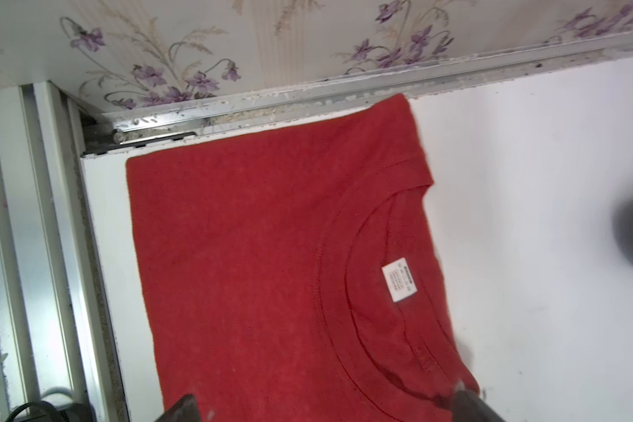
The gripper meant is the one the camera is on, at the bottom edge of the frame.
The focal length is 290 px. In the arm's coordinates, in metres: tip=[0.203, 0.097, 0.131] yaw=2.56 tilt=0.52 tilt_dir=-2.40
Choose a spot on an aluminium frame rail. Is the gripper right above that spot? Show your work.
Aluminium frame rail: at (324, 88)
Going straight down, the gripper lands at: (309, 325)
Offset right in the picture ≈ 0.021 m
Offset up in the picture ≈ 0.203 m
Picture right, in the arm's axes = (cos(yaw), sin(yaw)) = (cos(2.56), sin(2.56)) = (-0.836, 0.549)
Picture up, in the arm's axes = (-sin(yaw), cos(yaw)) = (-0.549, -0.836)
Move = offset right × picture right + offset up × picture up = 0.021 × (-0.836, 0.549) + 0.203 × (-0.549, -0.836) = (-0.129, -0.158) m
Target = tip + move = (0.203, 0.097) + (-0.129, -0.158) = (0.074, -0.061) m
Distance to move = √((-0.129)² + (-0.158)²) = 0.204 m
Lined up (within 0.02 m)? 0.204 ≥ 0.02, so no
